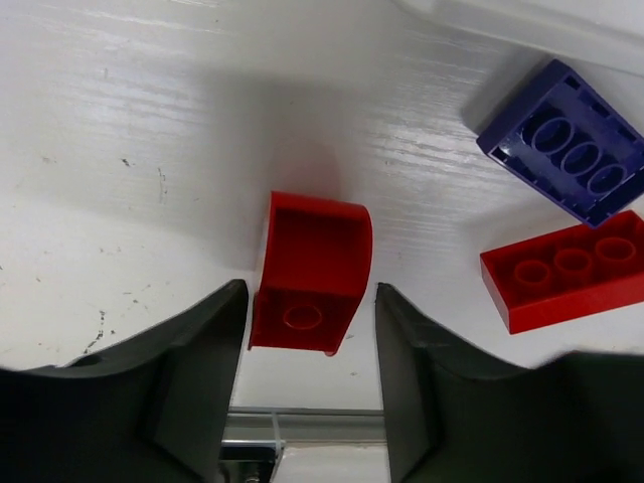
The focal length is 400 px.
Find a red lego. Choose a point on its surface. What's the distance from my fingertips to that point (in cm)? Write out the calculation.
Where the fingertips would meet: pixel (305, 289), depth ≈ 14.9 cm
Red lego: pixel (574, 272), depth ≈ 15.2 cm
Forward = object depth − fingertip depth = 15.2 − 14.9 = 0.3 cm
Right of the fingertips ≈ 10.4 cm
Down from the fingertips ≈ -0.6 cm
Straight-line distance = √(forward² + right² + down²) = √(0.3² + 10.4² + (-0.6)²) = 10.4 cm
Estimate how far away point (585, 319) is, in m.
0.21
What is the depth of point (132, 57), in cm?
10.9
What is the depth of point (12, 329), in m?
0.18
